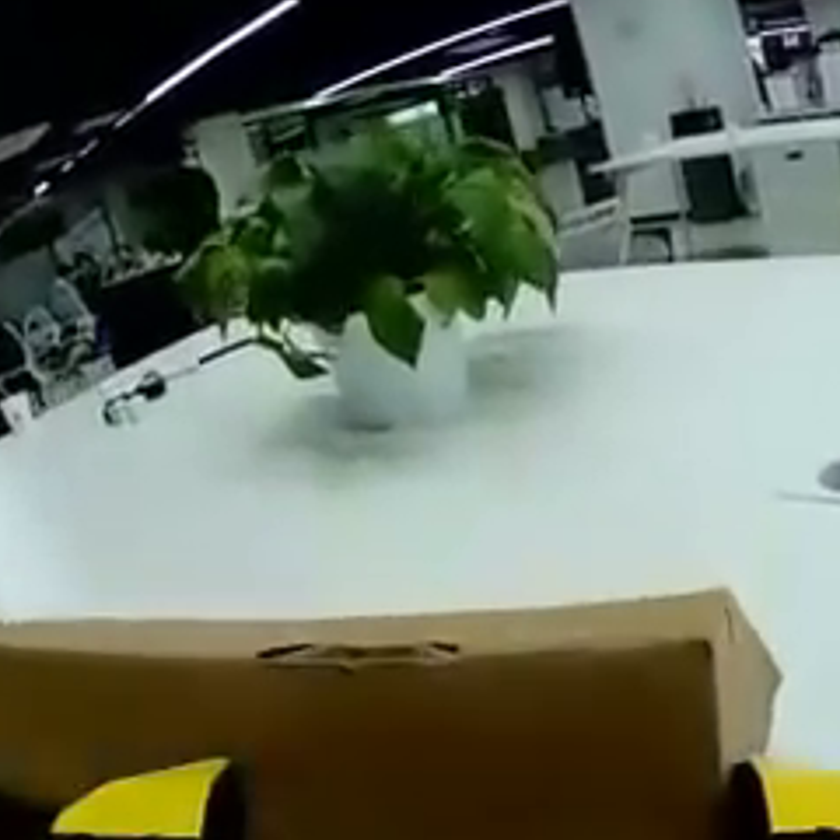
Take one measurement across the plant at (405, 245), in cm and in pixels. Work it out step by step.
Actual span ≈ 34.5 cm
Edges: (192, 301), (544, 209)
Apparent span = √((544 − 192)² + (301 − 209)²) = 364 px
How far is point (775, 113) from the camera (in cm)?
453.6
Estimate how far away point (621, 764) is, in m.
0.10
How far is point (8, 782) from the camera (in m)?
0.15
